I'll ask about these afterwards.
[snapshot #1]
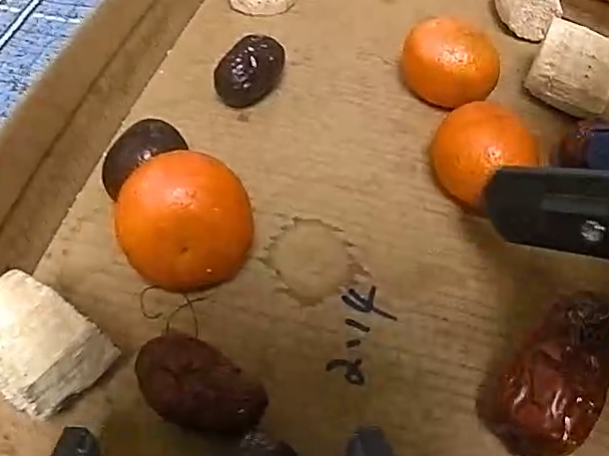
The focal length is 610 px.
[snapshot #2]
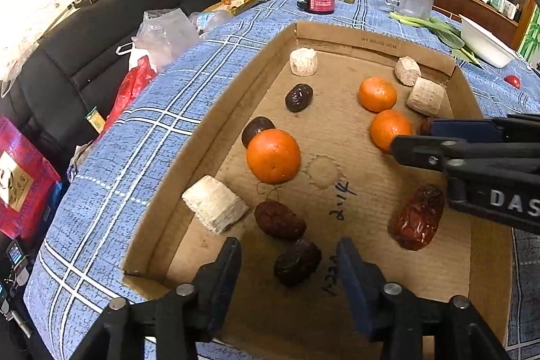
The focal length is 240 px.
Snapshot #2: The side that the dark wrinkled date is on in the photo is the right.
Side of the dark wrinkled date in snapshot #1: right.
